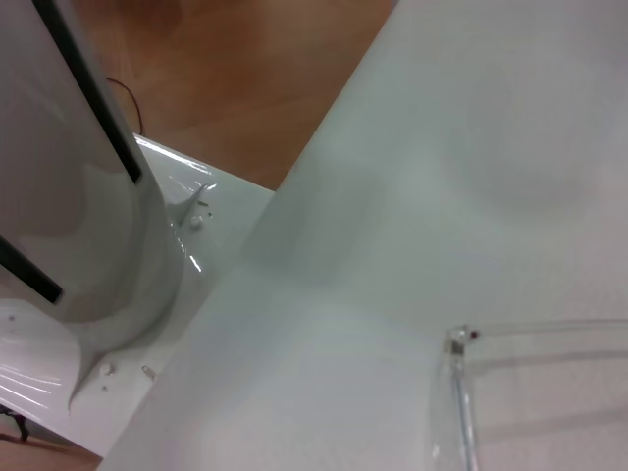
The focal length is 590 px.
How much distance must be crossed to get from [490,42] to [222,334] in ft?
0.657

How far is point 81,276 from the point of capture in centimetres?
57.6

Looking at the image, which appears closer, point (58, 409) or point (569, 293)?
point (569, 293)

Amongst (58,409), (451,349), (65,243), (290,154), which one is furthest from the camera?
(290,154)

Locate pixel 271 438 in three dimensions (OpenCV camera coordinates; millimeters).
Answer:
(-19, 77, 230)

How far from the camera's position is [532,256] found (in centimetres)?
26.6

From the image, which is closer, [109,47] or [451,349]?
[451,349]

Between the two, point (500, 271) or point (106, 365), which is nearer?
point (500, 271)

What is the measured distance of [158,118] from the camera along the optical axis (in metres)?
1.110

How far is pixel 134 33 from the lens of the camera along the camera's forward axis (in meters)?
1.180

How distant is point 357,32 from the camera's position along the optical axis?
120.9cm

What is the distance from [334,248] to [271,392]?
67mm

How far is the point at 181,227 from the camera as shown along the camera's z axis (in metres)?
0.767

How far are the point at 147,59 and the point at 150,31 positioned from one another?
0.217 ft

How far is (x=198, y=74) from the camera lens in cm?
115.1

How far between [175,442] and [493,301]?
5.58 inches

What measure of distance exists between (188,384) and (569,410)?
6.00 inches

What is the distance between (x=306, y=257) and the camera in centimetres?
25.9

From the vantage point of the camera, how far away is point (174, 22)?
1.196 meters

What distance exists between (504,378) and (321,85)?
3.219ft

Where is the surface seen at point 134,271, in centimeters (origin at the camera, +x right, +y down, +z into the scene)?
(-20.1, 3.6, 64.6)

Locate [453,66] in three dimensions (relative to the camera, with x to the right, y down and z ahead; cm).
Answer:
(6.7, -8.7, 30.2)

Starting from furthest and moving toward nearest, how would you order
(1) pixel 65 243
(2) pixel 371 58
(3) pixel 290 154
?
(3) pixel 290 154
(1) pixel 65 243
(2) pixel 371 58
